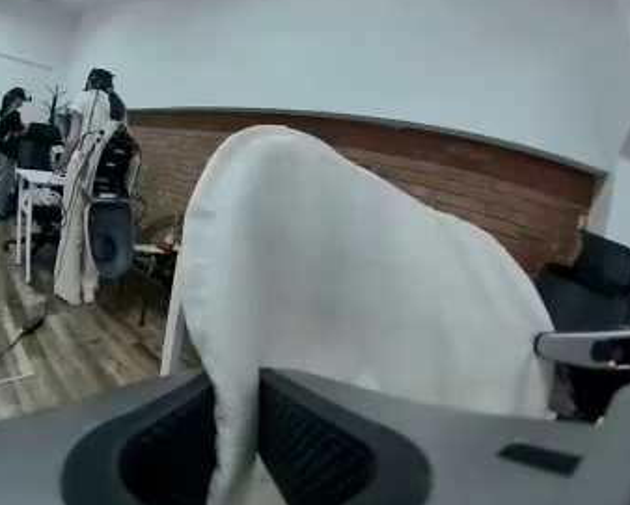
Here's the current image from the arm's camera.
- What's the range from the camera to point (451, 209)? Roughly is fine. Don't use digits.
- one hundred thirty-one centimetres
- Q: distance between point (174, 187) and the cushion at (353, 291)? Roughly is fine. Don't use digits.
- two hundred nineteen centimetres
- Where along the depth axis is the cushion at (353, 291), counting from the camera? Roughly is fine. Don't use digits.
- fifteen centimetres
- Which has the lower depth value, point (69, 174) or point (215, 127)?
- point (69, 174)
